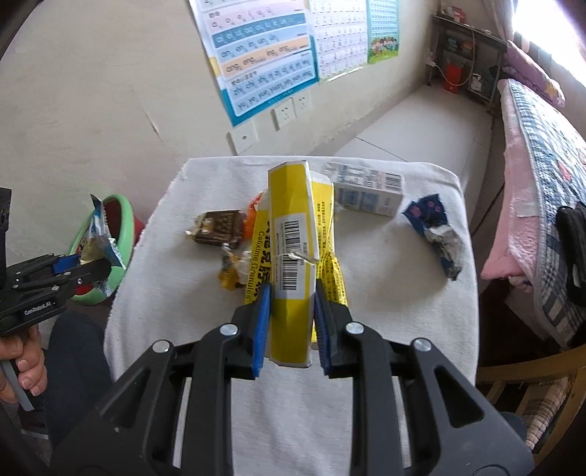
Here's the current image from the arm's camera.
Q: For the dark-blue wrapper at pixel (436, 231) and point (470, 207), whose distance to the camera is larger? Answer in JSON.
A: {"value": "point (470, 207)"}
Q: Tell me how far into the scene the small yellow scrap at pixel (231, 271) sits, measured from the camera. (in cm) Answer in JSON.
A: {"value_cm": 23.6}
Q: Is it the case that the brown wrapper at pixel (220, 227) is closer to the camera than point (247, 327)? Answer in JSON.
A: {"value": false}
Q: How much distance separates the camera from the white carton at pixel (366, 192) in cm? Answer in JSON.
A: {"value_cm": 27.2}
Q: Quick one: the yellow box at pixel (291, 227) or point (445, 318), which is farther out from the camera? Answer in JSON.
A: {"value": "point (445, 318)"}
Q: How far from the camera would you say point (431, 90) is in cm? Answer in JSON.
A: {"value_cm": 138.8}
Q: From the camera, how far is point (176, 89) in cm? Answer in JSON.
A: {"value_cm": 40.7}
